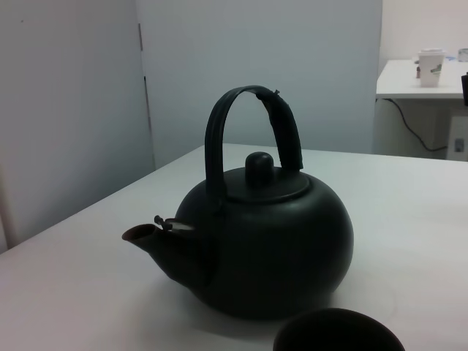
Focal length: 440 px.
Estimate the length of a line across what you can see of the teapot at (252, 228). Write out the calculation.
True size ≈ 13.4 cm
Opposite edges: (201, 301), (302, 159)
Size in pixels = sqrt((302 - 201)^2 + (301 - 159)^2) = 174 px
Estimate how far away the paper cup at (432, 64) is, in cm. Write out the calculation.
True size ≈ 12.6 cm
Opposite edges: (432, 49), (432, 86)
Size in pixels = 86 - 49 = 37 px
Depth = focal length * true size / size in pixels = 440 * 12.6 / 37 = 149.8 cm
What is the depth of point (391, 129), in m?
1.743
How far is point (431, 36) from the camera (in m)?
2.357
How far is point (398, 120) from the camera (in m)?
1.717
